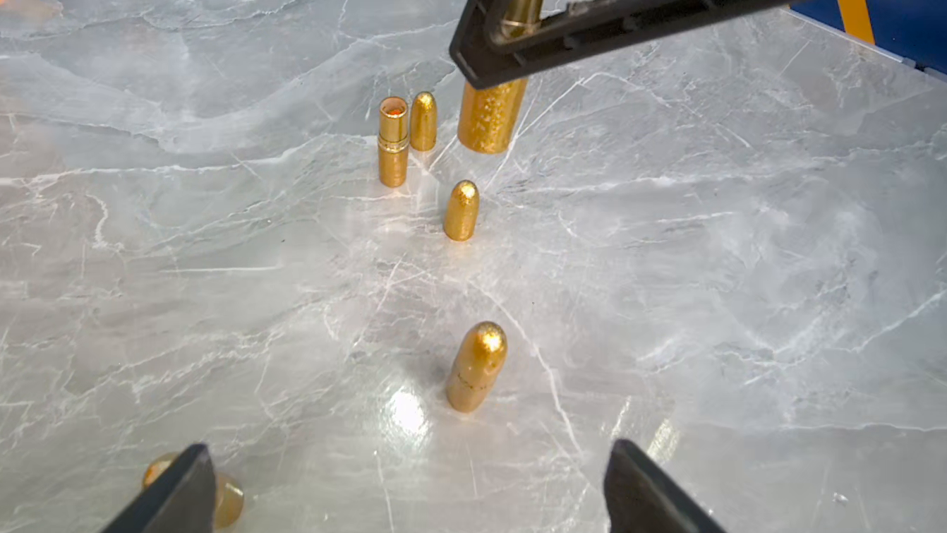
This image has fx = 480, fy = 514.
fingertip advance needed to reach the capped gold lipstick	8 cm.
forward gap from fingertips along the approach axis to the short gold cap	18 cm.
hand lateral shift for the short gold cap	Right 3 cm.
